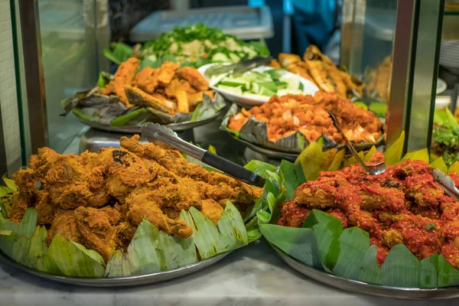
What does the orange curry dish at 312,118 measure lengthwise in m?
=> 0.32 m
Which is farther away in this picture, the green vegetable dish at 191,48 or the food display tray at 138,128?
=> The green vegetable dish
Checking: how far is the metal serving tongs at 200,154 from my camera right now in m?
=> 1.45 m
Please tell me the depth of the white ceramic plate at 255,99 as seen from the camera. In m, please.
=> 1.87 m
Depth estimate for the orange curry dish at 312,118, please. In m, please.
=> 1.72 m
